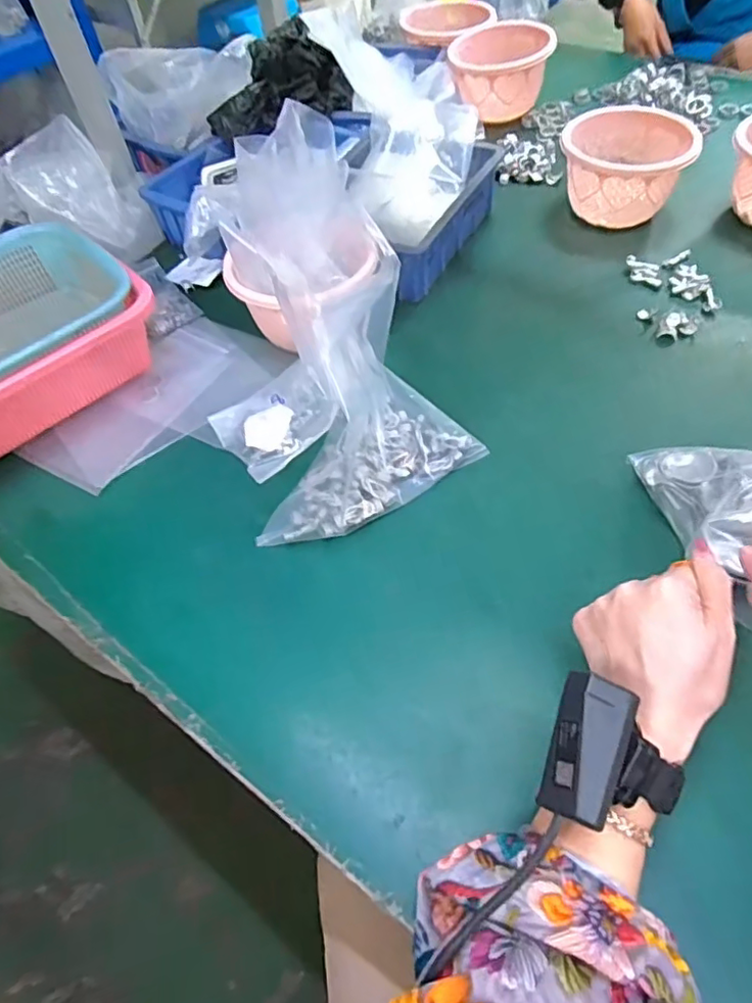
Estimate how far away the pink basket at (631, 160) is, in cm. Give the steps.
Edges: (560, 147), (703, 147)
Actual size ≈ 17.2 cm
Apparent size = 703 - 560 = 143 px
Focal length ≈ 600 px
Depth = focal length * actual size / apparent size = 600 * 17.2 / 143 = 72.2 cm
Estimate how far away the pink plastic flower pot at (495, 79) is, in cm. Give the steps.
Edges: (446, 49), (555, 49)
Actual size ≈ 16.1 cm
Apparent size = 555 - 446 = 109 px
Depth = focal length * actual size / apparent size = 600 * 16.1 / 109 = 88.6 cm
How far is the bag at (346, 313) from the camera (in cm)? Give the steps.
Edges: (237, 144), (406, 504)
Actual size ≈ 35.9 cm
Apparent size = sqrt((406 - 237)^2 + (504 - 144)^2) = 398 px
Depth = focal length * actual size / apparent size = 600 * 35.9 / 398 = 54.1 cm
